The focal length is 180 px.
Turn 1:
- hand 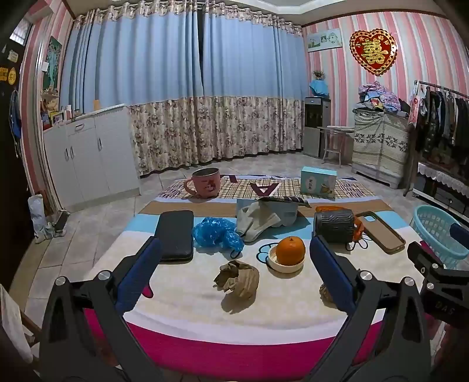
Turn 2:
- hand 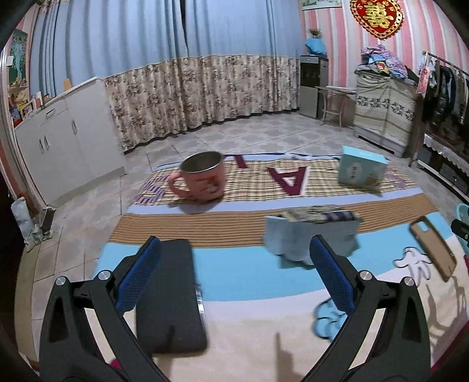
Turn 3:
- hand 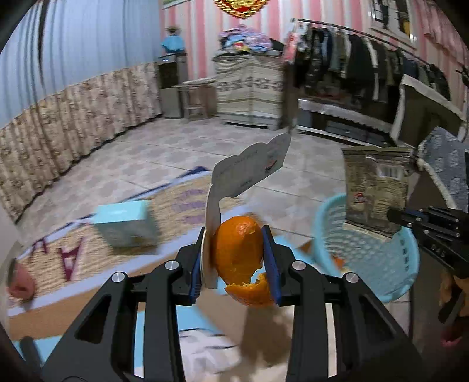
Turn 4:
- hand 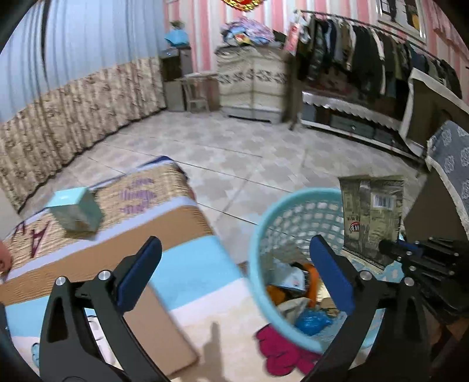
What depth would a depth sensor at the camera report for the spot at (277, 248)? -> That's 310 mm.
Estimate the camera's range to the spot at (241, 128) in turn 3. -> Roughly 2048 mm.
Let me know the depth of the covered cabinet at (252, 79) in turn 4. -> The camera is 1663 mm from the covered cabinet at (252, 79) in turn 4.
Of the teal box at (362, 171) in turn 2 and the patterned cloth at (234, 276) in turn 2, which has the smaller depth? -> The patterned cloth is closer.
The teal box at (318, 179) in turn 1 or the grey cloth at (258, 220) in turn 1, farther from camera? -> It would be the teal box.
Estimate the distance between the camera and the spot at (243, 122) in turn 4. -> About 1962 mm from the camera.
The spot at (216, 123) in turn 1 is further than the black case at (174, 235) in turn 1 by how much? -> The spot at (216, 123) in turn 1 is farther by 2109 mm.
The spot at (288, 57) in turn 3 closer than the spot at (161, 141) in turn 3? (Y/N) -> Y.
